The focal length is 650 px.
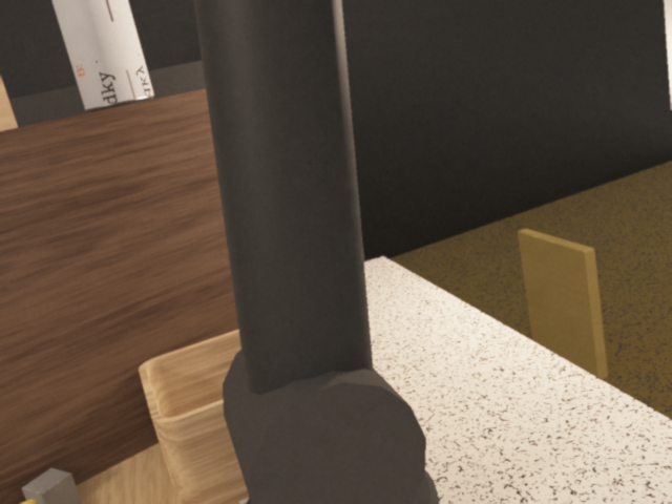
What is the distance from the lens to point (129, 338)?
58.0 centimetres

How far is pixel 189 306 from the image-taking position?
61.2 cm

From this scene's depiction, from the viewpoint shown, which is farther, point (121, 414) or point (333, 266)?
point (121, 414)

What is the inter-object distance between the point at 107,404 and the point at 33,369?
7.3cm

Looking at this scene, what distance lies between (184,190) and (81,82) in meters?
0.142

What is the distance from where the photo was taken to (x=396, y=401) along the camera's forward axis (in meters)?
0.349

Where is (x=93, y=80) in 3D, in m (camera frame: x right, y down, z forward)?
(-0.223, -0.158, 0.600)

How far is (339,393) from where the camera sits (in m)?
0.338

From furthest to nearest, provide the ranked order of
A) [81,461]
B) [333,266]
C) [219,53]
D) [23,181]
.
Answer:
1. [81,461]
2. [23,181]
3. [333,266]
4. [219,53]

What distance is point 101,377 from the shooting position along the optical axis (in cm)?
56.8

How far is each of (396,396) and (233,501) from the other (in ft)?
0.696

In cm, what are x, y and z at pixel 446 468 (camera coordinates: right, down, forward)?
(8.2, 16.0, 48.0)

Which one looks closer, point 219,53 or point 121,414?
point 219,53

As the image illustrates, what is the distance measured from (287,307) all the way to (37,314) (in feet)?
0.955

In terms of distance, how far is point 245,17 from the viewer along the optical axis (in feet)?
1.010

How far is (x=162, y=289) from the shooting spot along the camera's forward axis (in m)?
0.594

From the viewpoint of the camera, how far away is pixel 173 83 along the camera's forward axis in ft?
3.373

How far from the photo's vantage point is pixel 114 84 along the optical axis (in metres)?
0.602

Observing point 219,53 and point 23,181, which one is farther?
point 23,181

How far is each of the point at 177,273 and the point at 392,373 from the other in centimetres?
22.9

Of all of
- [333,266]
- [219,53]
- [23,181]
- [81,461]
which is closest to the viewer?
[219,53]

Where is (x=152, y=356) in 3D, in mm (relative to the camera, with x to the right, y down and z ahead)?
(-168, 96, 595)

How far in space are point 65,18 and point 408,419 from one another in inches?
18.81
